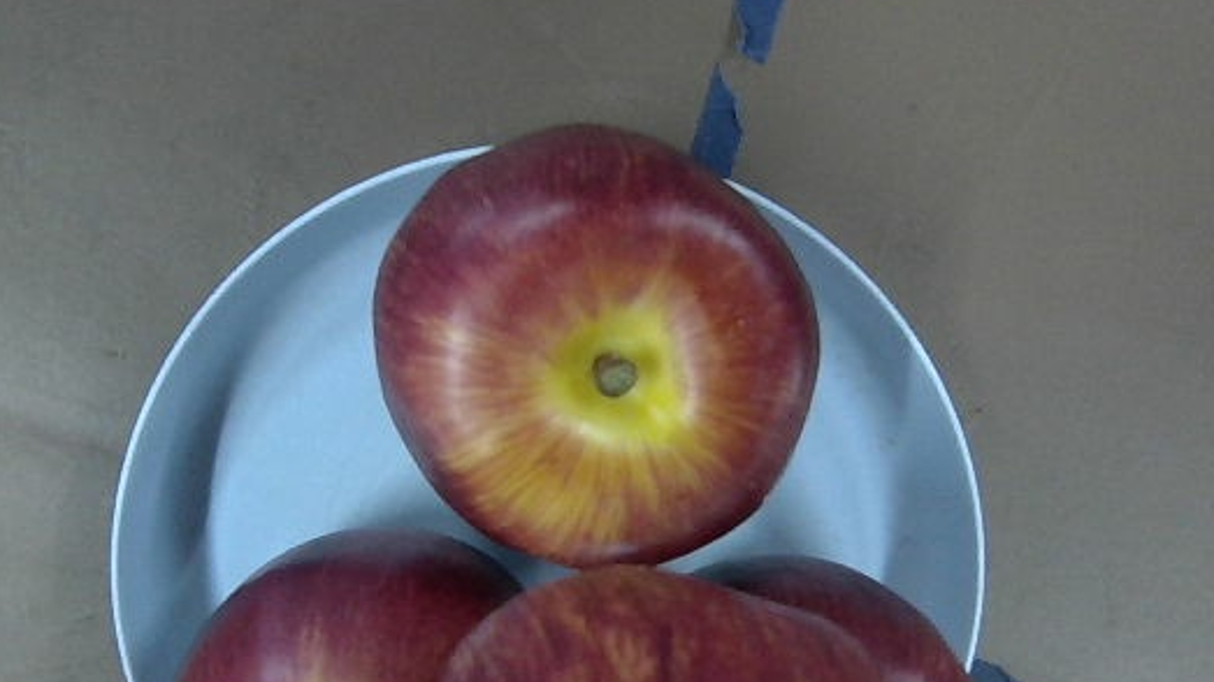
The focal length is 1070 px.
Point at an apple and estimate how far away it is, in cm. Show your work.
Pixel: (600, 328)
Opposite edges: (431, 185), (753, 507)
Apparent size = √((753 − 431)² + (507 − 185)²) = 455 px
Actual size ≈ 7.5 cm
Distance from the camera = focal length × actual size / apparent size = 1070 × 7.5 / 455 = 17.6 cm
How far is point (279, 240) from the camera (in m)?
0.213
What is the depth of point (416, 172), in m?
0.211
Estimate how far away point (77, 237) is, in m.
0.234
